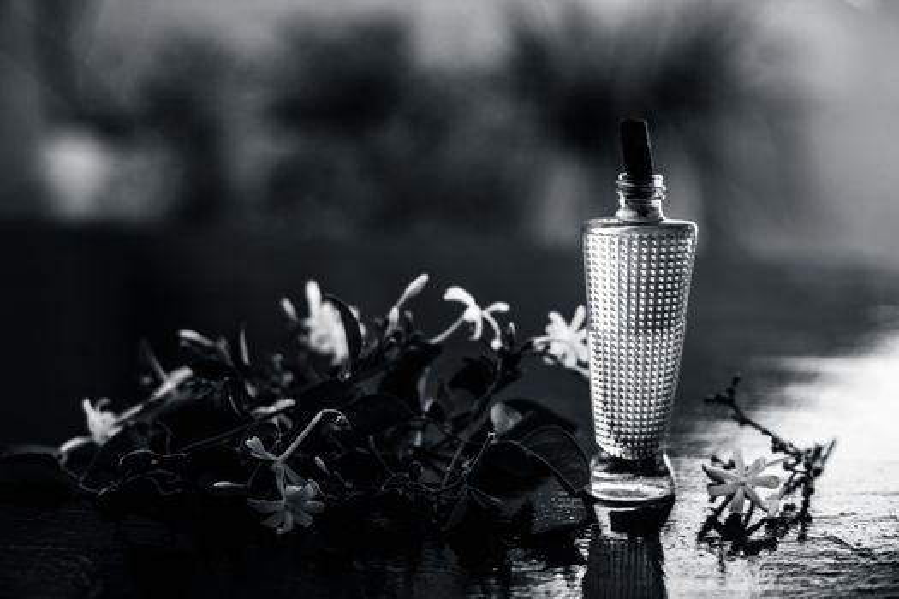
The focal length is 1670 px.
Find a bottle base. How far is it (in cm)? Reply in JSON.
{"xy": [631, 480], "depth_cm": 49.1}
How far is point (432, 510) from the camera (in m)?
0.471
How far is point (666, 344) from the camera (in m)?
0.500
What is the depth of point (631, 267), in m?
0.492
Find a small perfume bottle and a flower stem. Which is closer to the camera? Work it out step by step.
Small perfume bottle: at (634, 329), depth ≈ 49.7 cm
Flower stem: at (307, 432), depth ≈ 44.7 cm
Compare the depths: 44.7 < 49.7
Closer: flower stem
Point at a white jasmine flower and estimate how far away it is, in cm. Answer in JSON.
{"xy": [324, 327], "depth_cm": 58.2}
